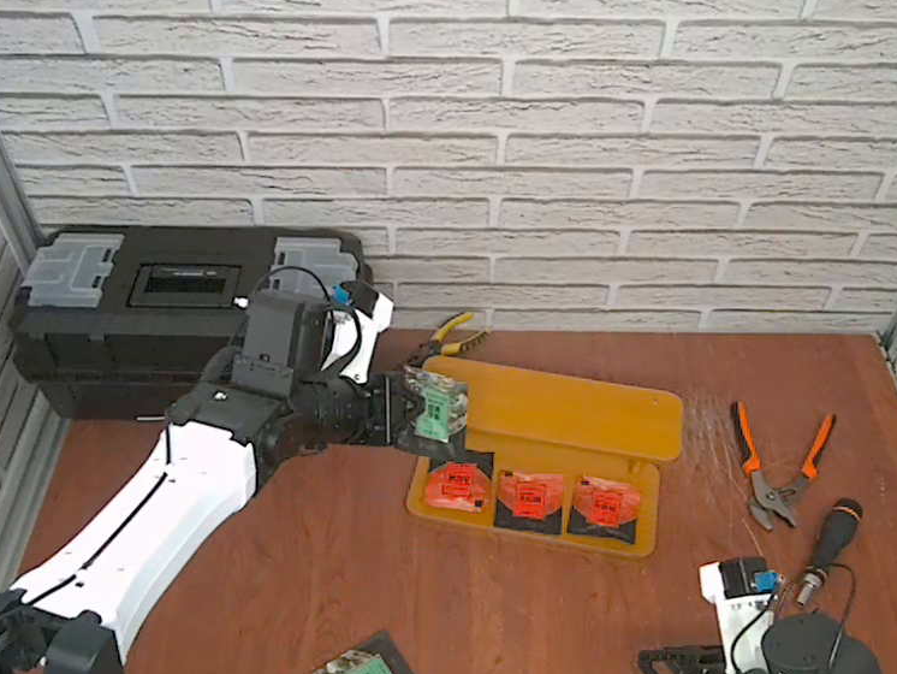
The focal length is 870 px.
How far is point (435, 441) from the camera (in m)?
0.863
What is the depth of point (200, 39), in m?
0.942
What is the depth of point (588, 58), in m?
0.956
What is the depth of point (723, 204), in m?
1.109
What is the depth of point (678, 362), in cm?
121.0
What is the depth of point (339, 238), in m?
1.102
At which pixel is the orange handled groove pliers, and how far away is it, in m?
(767, 503), 1.047 m
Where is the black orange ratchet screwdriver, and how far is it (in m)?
(848, 512), 1.013 m
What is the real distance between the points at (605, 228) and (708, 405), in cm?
27.2
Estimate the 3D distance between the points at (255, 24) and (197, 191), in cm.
23.6
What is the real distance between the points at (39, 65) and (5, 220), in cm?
21.0
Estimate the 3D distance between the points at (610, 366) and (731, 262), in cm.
21.4
